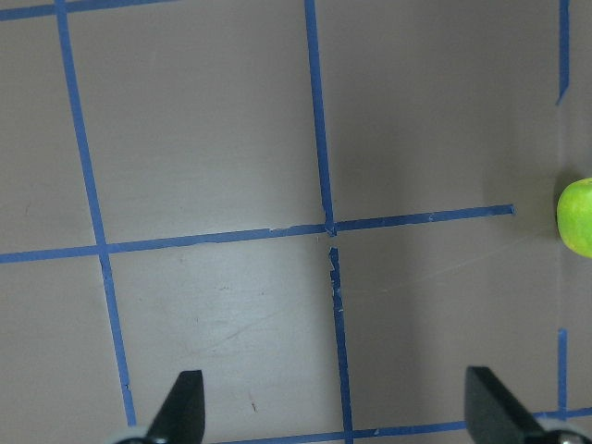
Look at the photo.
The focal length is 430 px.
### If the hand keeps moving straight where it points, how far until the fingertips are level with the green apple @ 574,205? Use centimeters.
Along where the gripper points, the separation between its tips and the green apple @ 574,205 is 25.1 centimeters.

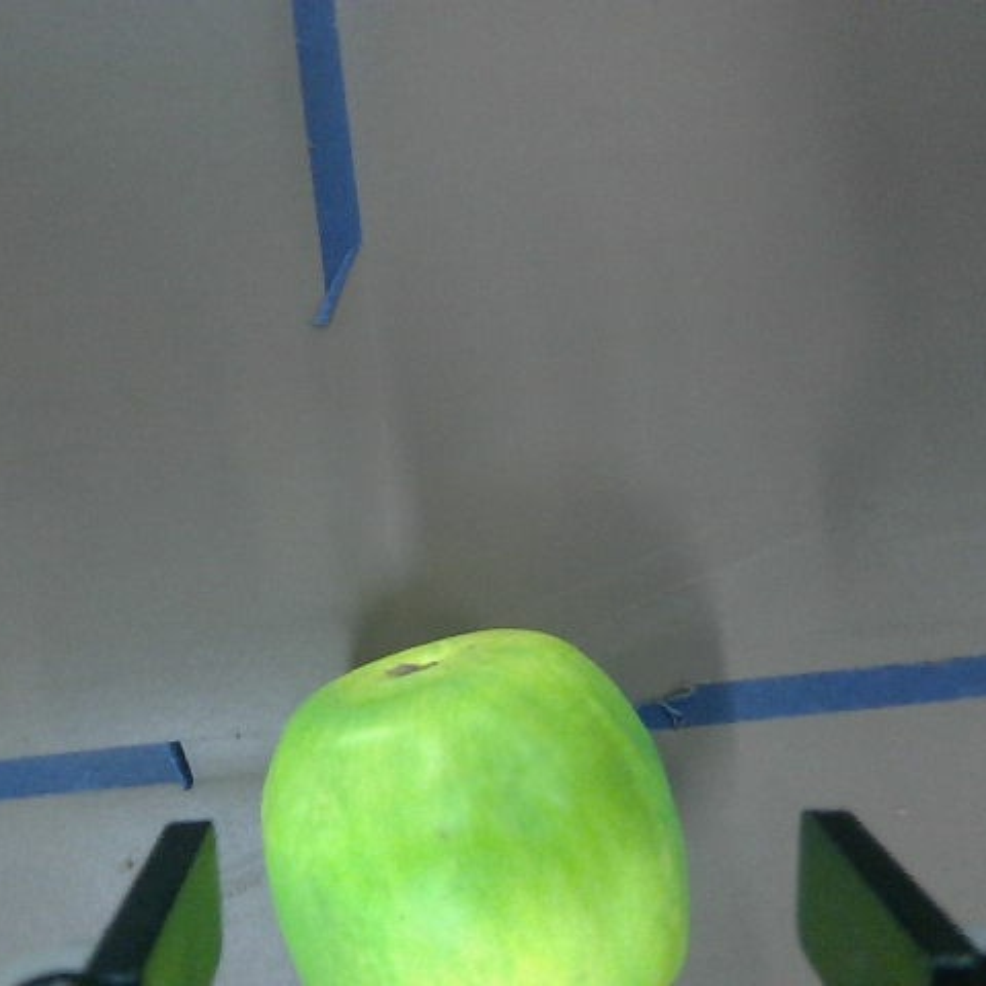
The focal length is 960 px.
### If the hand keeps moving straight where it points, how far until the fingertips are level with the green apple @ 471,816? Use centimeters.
Along where the gripper points, the separation between its tips and the green apple @ 471,816 is 1.2 centimeters.

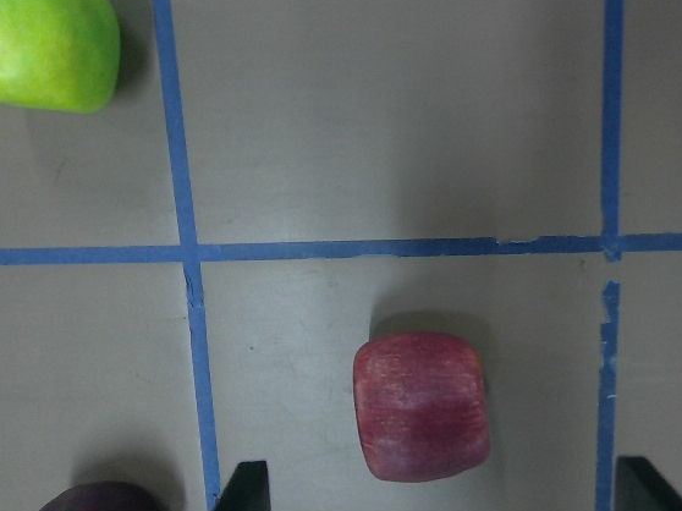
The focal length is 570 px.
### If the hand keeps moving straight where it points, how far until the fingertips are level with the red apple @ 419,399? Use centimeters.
Along where the gripper points, the separation between its tips and the red apple @ 419,399 is 10.9 centimeters.

